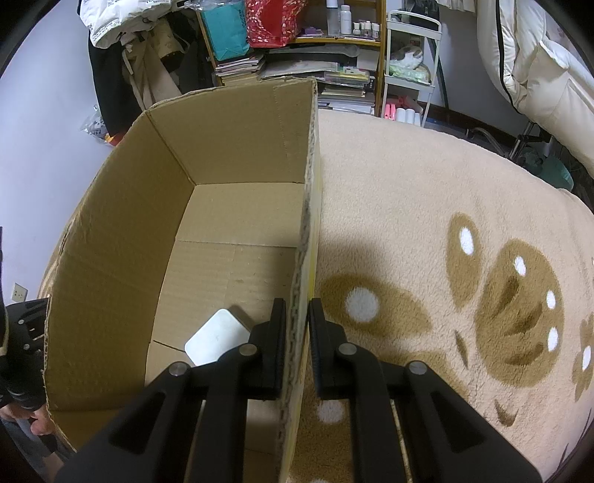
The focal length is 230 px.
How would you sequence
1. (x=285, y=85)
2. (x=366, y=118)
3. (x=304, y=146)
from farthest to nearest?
1. (x=366, y=118)
2. (x=304, y=146)
3. (x=285, y=85)

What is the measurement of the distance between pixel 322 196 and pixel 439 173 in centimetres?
14.7

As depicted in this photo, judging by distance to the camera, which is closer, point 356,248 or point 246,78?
point 356,248

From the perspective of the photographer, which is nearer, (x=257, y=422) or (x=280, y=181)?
(x=257, y=422)

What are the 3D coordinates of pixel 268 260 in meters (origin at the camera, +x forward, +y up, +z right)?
(0.187, -0.012, -0.024)

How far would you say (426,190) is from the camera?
0.211m

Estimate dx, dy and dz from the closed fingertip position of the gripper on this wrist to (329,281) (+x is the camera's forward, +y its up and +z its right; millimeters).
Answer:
(49, 9, 24)

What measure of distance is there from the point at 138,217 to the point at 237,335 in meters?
0.122

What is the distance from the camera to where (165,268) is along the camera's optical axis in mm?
193

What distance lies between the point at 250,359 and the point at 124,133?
3.802 ft

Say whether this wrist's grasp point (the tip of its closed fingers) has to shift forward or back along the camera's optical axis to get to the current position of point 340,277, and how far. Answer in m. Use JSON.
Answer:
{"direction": "forward", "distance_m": 0.050}

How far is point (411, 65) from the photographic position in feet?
1.908

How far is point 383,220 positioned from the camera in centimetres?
19.9

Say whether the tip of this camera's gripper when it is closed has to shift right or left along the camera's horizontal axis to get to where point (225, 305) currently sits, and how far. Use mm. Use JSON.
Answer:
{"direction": "left", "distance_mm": 59}

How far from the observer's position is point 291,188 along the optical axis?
0.214 m

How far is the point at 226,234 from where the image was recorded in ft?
0.661

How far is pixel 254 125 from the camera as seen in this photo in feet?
0.517

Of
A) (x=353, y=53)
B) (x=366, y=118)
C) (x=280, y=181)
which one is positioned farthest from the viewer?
(x=353, y=53)

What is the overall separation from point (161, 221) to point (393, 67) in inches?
35.62

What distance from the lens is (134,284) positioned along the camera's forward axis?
15.1 centimetres

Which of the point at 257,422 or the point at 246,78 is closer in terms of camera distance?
the point at 257,422

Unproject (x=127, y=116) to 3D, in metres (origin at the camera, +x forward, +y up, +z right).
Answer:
(0.673, 0.567, -0.742)

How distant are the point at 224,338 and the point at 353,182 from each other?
0.608 ft

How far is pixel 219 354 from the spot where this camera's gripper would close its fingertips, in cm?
6.5

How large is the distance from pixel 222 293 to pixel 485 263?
24.4 cm

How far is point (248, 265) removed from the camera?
18.7cm

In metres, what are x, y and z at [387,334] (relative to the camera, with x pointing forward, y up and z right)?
(0.154, -0.066, 0.067)
